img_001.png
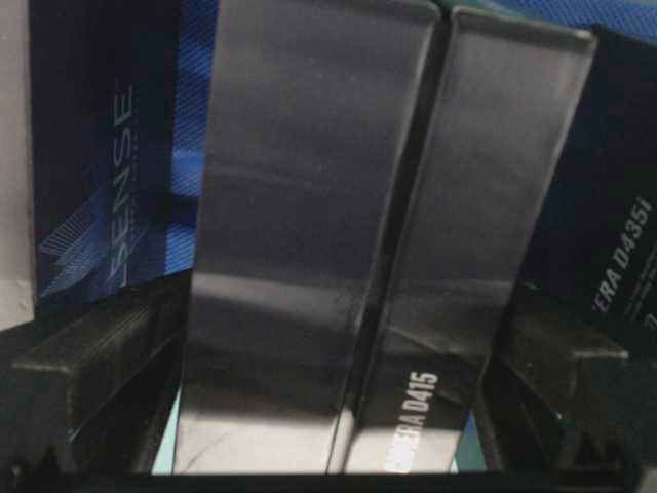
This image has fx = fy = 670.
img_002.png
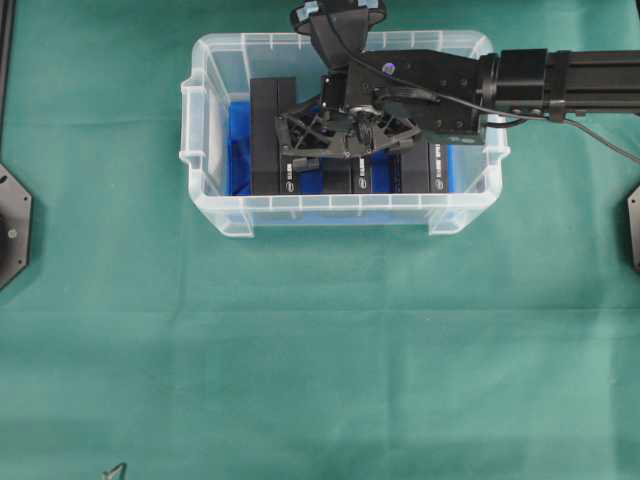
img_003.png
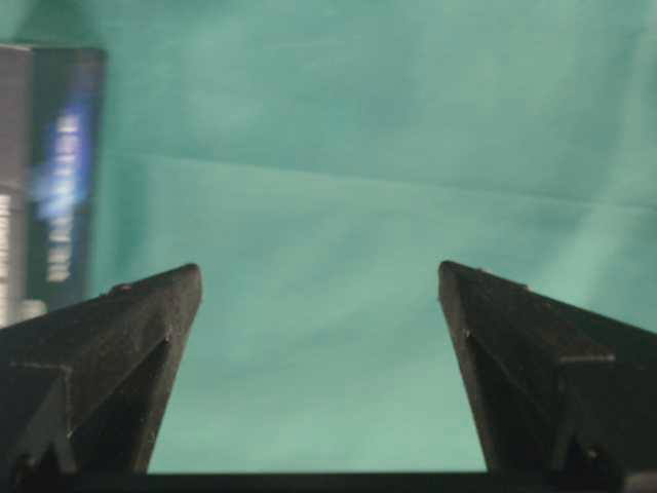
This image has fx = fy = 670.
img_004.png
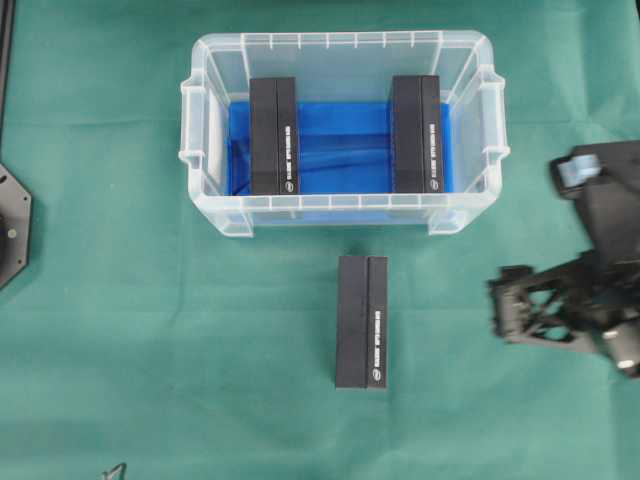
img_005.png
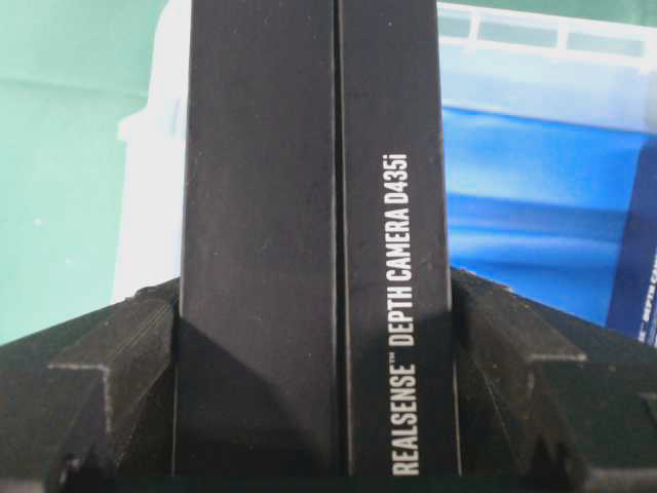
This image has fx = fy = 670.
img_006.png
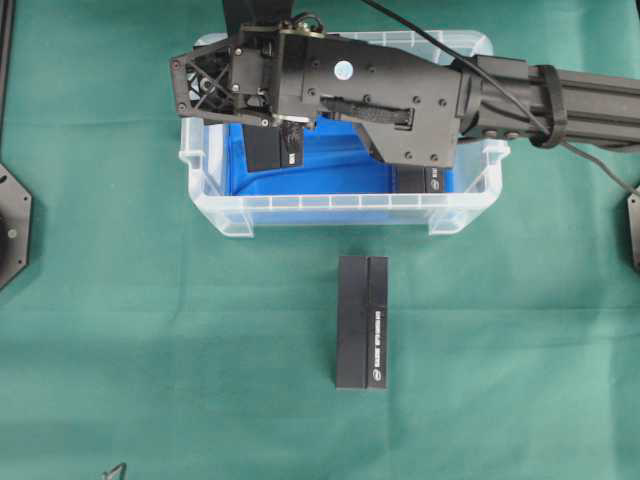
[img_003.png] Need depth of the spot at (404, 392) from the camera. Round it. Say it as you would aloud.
Thirty-nine centimetres.
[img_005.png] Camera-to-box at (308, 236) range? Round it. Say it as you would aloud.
Thirteen centimetres.
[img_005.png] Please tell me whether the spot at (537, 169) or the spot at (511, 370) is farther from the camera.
The spot at (537, 169).
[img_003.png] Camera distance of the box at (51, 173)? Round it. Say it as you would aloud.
Thirty centimetres.
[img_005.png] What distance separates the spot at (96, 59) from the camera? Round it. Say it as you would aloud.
Forty-two centimetres.
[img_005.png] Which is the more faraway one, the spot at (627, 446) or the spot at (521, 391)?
The spot at (521, 391).
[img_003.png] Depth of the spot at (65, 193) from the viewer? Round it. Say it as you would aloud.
Thirty-two centimetres.
